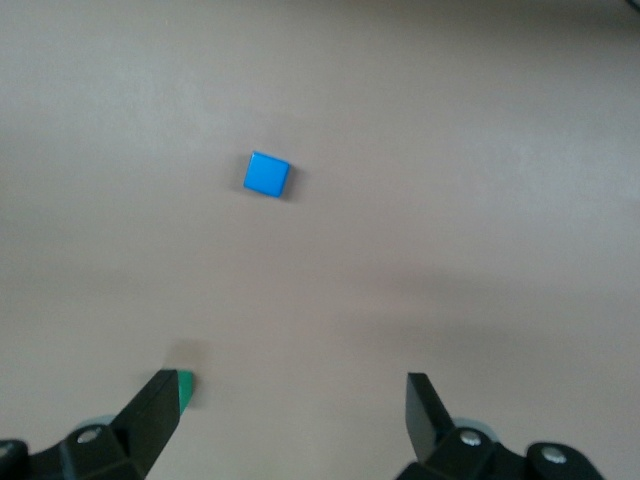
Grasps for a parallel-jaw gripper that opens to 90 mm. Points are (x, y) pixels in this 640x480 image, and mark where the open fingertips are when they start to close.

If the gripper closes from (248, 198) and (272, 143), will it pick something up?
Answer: Yes

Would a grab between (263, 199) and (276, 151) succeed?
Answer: Yes

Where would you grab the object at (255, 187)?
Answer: [[244, 166], [294, 183]]

